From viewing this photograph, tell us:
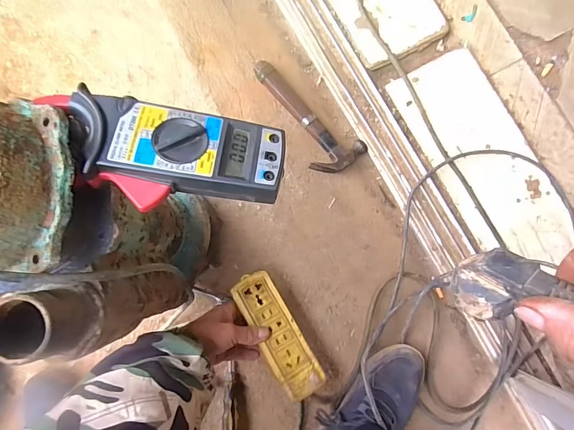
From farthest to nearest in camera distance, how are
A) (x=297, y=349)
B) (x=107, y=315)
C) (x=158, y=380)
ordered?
(x=297, y=349)
(x=158, y=380)
(x=107, y=315)

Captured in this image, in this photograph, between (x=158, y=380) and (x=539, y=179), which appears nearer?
(x=158, y=380)

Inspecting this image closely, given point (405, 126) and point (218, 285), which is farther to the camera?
point (405, 126)

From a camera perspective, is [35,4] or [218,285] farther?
[35,4]

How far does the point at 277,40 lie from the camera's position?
763mm

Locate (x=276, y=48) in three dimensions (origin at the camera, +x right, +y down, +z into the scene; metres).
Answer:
(-0.019, -0.331, 0.755)

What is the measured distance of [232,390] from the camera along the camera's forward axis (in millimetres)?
592

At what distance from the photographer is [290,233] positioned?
2.105 feet

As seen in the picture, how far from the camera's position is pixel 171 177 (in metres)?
0.311

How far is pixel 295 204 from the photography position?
654 mm

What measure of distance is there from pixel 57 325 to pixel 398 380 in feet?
1.544

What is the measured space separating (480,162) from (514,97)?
16.9cm

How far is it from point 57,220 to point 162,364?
0.201 metres

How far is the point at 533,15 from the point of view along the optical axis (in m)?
0.766

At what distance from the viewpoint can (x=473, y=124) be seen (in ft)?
2.375

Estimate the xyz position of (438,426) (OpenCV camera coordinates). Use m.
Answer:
(0.260, 0.361, 0.593)

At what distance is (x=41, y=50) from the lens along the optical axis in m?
0.714

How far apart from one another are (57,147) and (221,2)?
1.951 ft

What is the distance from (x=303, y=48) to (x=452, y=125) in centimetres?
33.7

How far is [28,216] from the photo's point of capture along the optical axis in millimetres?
272

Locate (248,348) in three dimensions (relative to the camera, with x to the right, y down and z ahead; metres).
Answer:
(-0.057, 0.204, 0.547)

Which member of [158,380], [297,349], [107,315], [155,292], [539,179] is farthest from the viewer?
[539,179]

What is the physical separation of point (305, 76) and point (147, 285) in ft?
1.721
